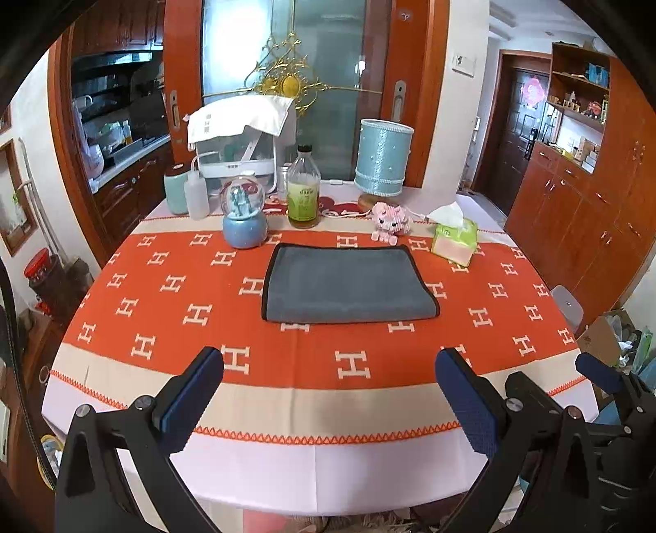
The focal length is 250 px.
depth reading for point (304, 219): 22.5 inches
camera range to the blue snow globe @ (245, 215): 19.3 inches
spatial distance the green tissue pack @ (454, 239) to the blue snow globe @ (245, 215): 17.8 inches
depth of the pink brick pig @ (389, 219): 21.2 inches
straight-line distance point (140, 287) to point (304, 219): 15.8 inches
the green label @ (304, 192) distance to camera: 20.6 inches
distance to the green tissue pack @ (454, 239) minus distance to point (140, 287): 3.2 inches
depth to point (185, 331): 14.4 inches
